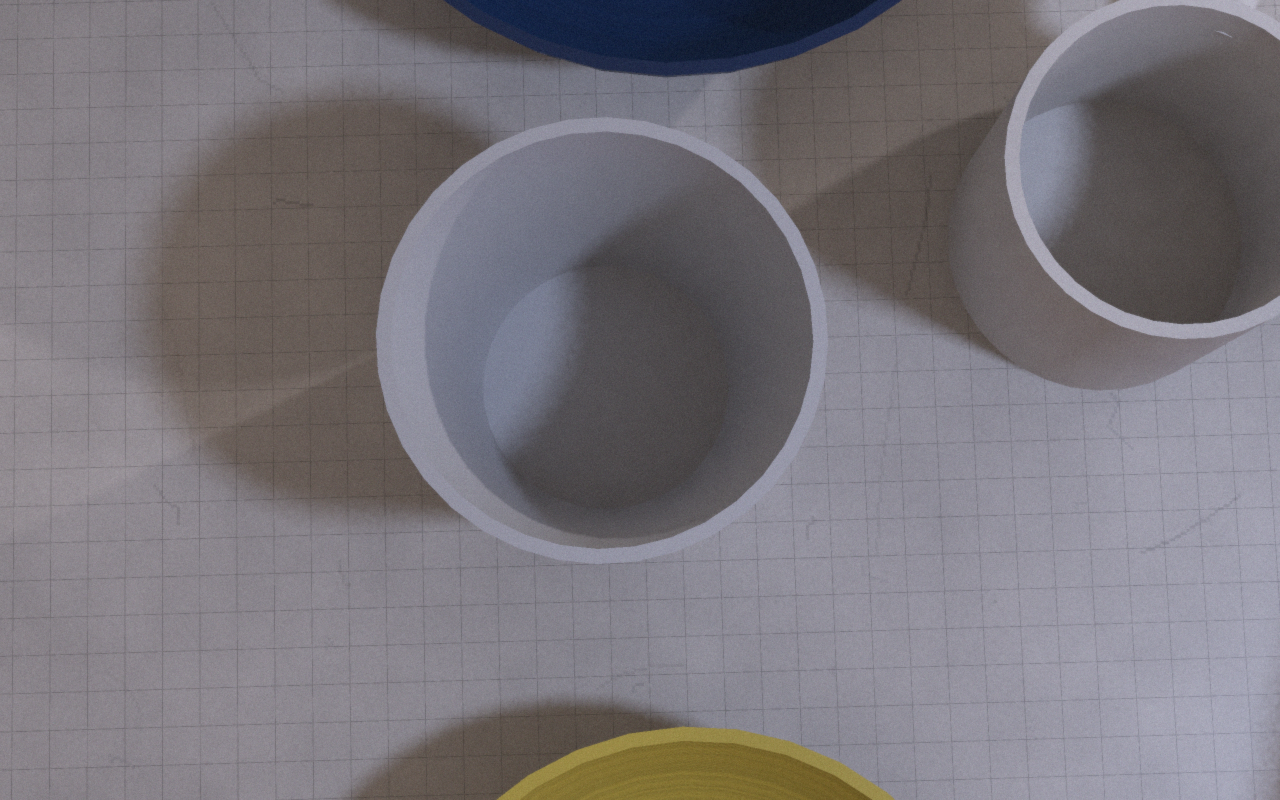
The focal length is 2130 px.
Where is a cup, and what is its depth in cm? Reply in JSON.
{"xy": [602, 340], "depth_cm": 50.4}
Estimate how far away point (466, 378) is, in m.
0.488
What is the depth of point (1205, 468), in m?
0.505
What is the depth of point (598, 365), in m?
0.504
